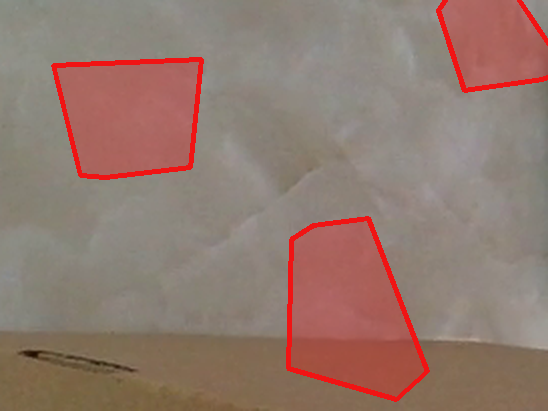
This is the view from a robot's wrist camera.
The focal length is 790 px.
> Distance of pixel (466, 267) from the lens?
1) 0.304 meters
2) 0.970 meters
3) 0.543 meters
1
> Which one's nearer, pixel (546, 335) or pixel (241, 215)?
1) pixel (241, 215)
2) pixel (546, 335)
1
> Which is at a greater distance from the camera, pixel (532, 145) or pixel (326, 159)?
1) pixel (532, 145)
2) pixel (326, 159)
1
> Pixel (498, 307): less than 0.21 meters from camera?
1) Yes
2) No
2
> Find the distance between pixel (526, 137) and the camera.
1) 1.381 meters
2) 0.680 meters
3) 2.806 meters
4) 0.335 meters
4
